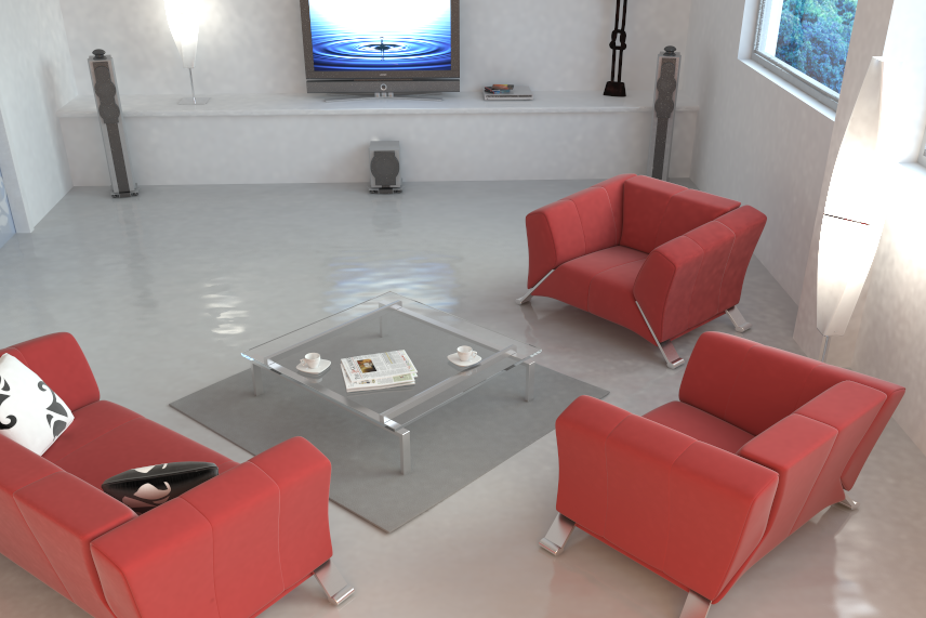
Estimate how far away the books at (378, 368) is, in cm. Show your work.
Edges: (343, 376), (415, 366)
Actual size ≈ 36.9 cm
Apparent size = √((415 - 343)² + (376 - 366)²) = 73 px
Focal length ≈ 960 px
Depth = focal length · actual size / apparent size = 960 · 36.9 / 73 = 485.3 cm
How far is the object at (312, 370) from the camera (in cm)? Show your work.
Edges: (301, 358), (324, 372)
Actual size ≈ 13.7 cm
Apparent size = √((324 - 301)² + (372 - 358)²) = 27 px
Depth = focal length · actual size / apparent size = 960 · 13.7 / 27 = 487.1 cm
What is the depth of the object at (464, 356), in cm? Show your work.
Edges: (451, 363), (471, 347)
Actual size ≈ 13.2 cm
Apparent size = √((471 - 451)² + (363 - 347)²) = 26 px
Depth = focal length · actual size / apparent size = 960 · 13.2 / 26 = 487.4 cm
